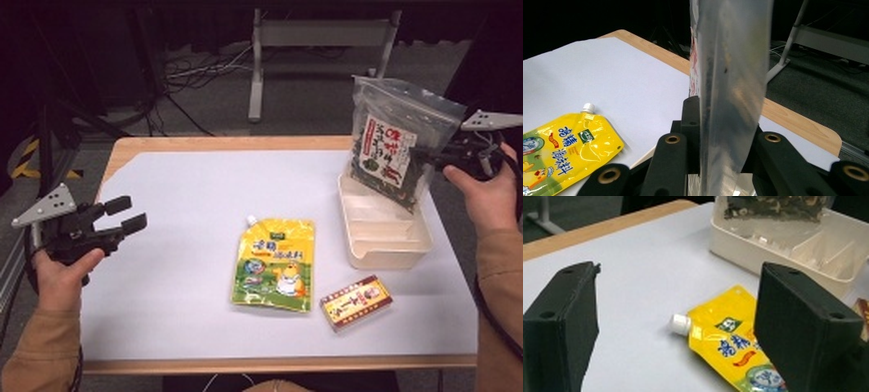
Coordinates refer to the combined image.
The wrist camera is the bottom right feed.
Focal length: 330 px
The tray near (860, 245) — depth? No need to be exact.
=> 54 cm
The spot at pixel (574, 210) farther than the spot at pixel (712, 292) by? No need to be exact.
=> 168 cm
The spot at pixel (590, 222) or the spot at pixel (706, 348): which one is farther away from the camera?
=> the spot at pixel (590, 222)
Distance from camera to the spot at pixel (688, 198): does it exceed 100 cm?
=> yes
